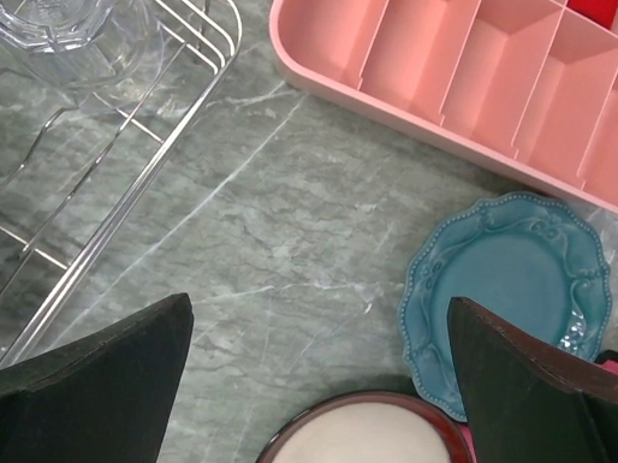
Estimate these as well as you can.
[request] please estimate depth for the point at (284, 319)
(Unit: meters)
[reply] roughly 0.385 m
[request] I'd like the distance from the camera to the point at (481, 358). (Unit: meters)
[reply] roughly 0.112 m
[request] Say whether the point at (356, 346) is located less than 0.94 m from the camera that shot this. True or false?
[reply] true
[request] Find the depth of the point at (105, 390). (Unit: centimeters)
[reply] roughly 9.6 cm
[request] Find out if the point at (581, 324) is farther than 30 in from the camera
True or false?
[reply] false
